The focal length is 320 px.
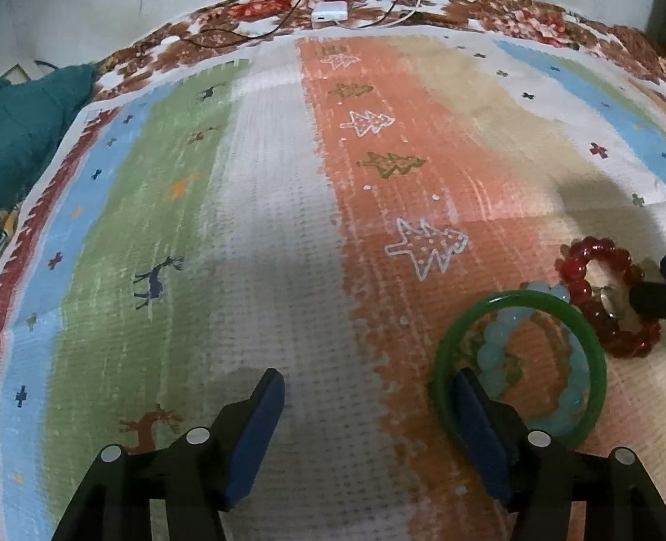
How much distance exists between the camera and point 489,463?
0.215 feet

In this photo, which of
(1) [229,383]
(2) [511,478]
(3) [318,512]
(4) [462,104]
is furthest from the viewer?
(4) [462,104]

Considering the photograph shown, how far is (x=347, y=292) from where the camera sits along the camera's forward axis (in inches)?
5.53

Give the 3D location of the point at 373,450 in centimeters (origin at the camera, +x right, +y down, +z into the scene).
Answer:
(1.3, 6.3, 10.0)

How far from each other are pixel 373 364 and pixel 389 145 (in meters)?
0.15

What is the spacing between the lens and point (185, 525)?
0.04m

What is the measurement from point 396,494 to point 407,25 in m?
0.62

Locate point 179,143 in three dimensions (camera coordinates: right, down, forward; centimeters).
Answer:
(-13.9, -11.4, 24.7)

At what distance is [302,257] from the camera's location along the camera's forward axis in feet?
0.50

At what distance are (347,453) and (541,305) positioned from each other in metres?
0.10

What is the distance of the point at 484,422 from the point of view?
0.249ft

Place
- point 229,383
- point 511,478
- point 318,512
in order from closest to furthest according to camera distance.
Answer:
point 511,478 → point 318,512 → point 229,383

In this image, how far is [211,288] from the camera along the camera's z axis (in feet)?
0.49

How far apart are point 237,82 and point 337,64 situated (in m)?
0.12

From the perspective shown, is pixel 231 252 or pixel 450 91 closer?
pixel 231 252

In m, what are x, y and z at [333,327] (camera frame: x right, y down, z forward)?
(0.000, 0.023, 0.131)

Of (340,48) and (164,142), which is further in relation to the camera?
(340,48)

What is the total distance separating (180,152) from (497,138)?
0.26 m

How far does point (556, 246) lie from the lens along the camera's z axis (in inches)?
5.64

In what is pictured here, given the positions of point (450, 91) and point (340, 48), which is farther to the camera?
point (340, 48)

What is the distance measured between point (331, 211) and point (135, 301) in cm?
11.9

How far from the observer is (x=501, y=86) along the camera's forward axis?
271mm

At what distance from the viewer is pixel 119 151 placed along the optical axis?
10.70 inches
